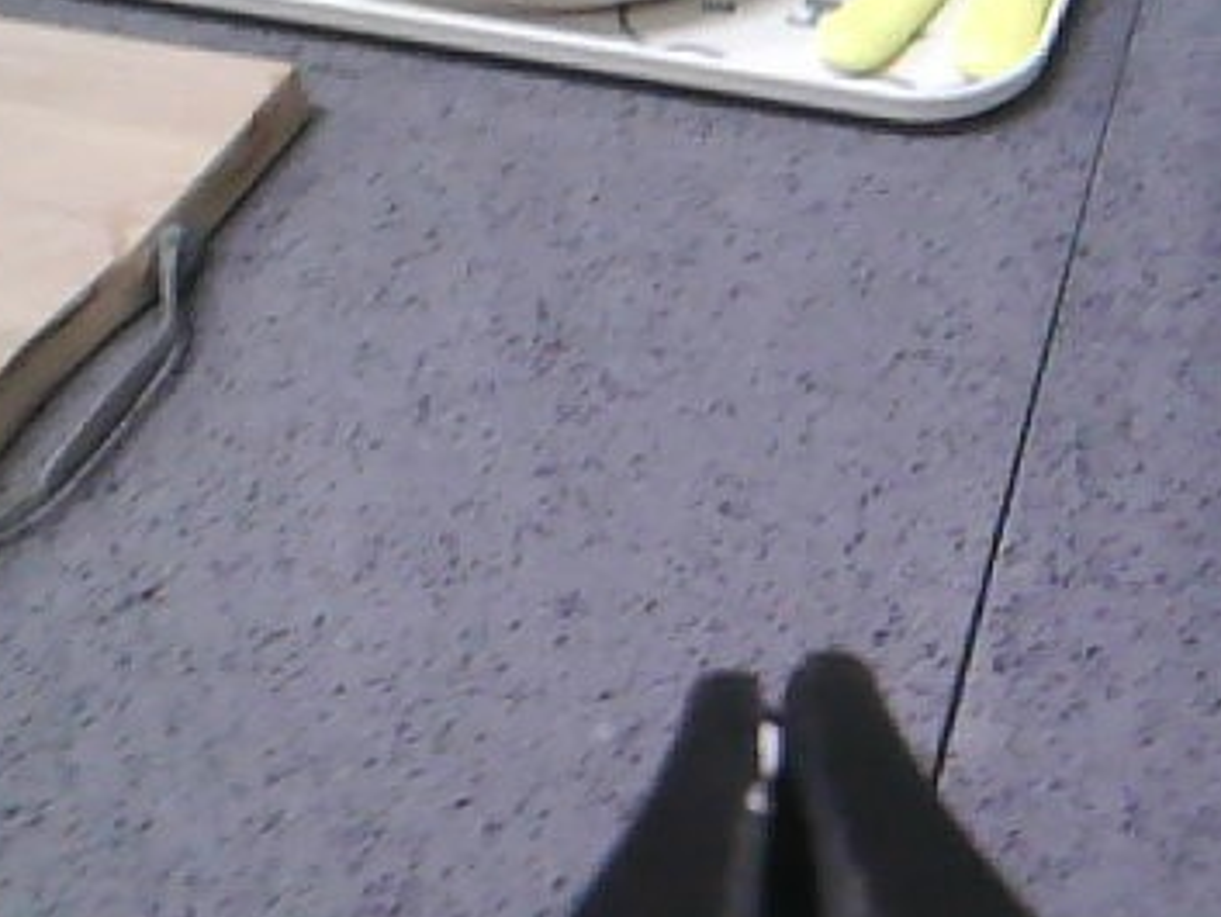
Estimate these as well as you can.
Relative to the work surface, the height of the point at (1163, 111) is 0.0 cm.
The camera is 27.4 cm above the work surface.
